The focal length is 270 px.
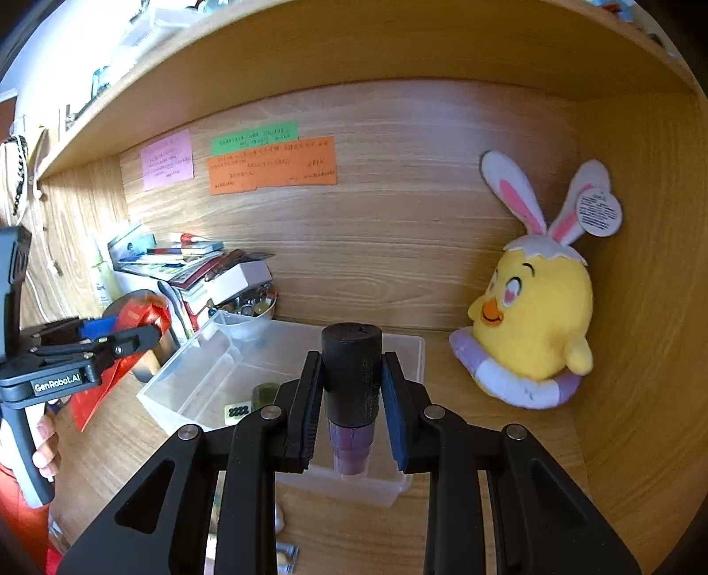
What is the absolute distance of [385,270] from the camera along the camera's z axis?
37.4 centimetres

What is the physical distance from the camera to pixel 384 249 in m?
0.359

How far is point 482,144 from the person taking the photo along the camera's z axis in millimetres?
260

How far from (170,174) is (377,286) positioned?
1.315 feet

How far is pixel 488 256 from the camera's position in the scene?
0.326 meters

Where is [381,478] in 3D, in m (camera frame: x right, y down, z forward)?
(0.029, 0.169, 0.208)

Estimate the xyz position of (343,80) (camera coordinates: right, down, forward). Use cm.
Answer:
(-0.7, -24.8, 24.9)

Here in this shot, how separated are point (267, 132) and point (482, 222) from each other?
30.2cm

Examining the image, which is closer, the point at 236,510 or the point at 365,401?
the point at 236,510

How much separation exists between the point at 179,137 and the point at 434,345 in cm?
51.6

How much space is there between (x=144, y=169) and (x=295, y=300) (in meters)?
0.394

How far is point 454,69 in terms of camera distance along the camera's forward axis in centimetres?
20.1

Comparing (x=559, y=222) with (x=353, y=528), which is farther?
(x=559, y=222)

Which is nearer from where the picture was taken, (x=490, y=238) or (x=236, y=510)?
(x=236, y=510)

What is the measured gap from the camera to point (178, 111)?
24.1 centimetres

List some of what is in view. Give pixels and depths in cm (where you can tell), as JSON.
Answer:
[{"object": "clear bin", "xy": [177, 381]}, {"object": "black-capped tube", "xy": [352, 385], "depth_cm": 10.7}]

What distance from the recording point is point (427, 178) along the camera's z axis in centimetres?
30.0

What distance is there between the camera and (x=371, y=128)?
28.4 centimetres
